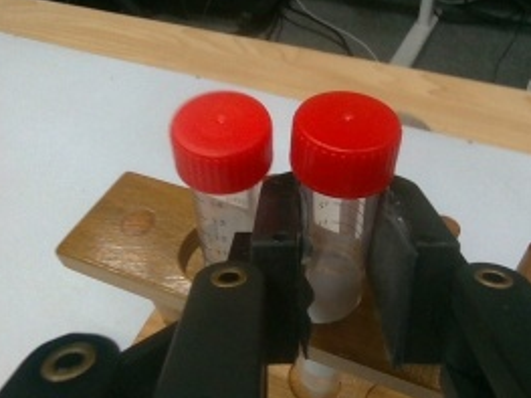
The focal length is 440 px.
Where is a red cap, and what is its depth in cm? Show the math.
Pixel: (223, 122)
Edge pixels: (172, 142), (271, 142)
Size in pixels = 271 − 172 = 99 px
True size ≈ 1.9 cm
Distance from the camera = focal length × true size ÷ size in pixels = 440 × 1.9 ÷ 99 = 8.4 cm
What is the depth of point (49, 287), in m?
0.215
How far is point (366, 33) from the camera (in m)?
1.597
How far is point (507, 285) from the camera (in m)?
0.068
